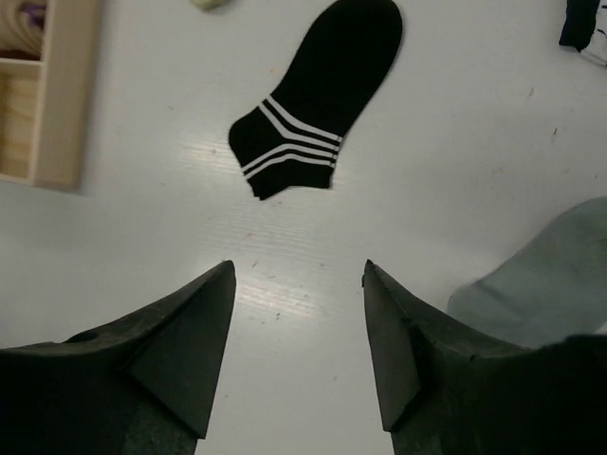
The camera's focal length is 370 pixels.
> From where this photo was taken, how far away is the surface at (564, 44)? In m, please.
0.274 m
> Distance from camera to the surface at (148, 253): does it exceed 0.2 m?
yes
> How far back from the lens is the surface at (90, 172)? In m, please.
0.389 m
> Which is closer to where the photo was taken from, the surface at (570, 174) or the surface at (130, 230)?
the surface at (570, 174)
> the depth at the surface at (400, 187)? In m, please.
0.312 m
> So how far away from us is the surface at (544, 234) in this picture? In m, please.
0.279 m
